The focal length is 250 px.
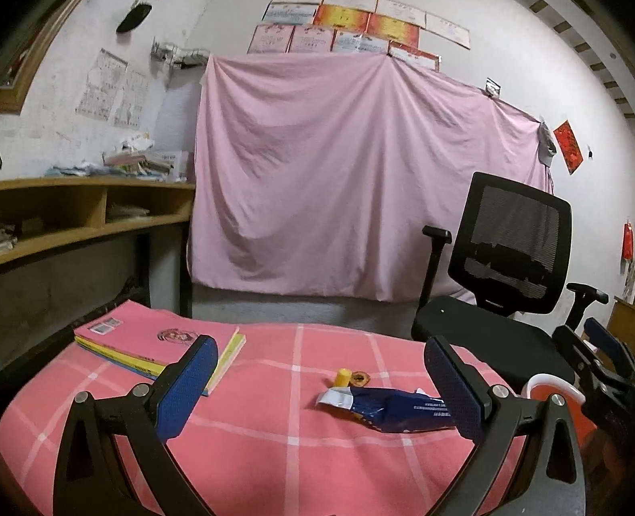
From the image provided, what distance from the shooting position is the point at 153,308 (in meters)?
1.111

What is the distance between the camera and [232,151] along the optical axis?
36.92 inches

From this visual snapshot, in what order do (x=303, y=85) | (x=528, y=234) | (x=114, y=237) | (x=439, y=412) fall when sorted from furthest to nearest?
(x=303, y=85) → (x=528, y=234) → (x=114, y=237) → (x=439, y=412)

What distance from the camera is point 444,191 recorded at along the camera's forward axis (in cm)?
96.8

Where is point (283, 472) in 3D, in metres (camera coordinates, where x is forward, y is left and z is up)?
(0.129, 0.026, -0.158)

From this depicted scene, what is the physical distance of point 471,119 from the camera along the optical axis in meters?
0.898

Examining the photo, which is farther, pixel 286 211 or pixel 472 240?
pixel 286 211

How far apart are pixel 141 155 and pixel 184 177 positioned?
264 mm

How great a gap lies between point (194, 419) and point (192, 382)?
13.2cm

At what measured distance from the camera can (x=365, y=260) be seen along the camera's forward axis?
0.999 m

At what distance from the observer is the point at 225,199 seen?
3.121 feet

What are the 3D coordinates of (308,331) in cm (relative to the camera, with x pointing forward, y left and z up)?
(35.0, 1.4, -10.7)

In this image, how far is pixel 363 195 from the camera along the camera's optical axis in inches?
37.97

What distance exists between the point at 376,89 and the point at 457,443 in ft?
3.902

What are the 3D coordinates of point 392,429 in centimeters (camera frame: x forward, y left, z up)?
(17.8, -6.9, -15.6)

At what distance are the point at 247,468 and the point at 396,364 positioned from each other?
226 millimetres

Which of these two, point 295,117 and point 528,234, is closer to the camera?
point 528,234

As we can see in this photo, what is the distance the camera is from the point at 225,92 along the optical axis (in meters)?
0.863

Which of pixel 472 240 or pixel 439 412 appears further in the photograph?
pixel 472 240

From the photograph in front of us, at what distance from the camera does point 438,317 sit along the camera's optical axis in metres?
0.552

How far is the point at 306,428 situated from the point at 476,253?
82.9cm

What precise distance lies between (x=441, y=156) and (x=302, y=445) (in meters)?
1.145

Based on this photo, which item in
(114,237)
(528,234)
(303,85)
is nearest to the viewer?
(114,237)
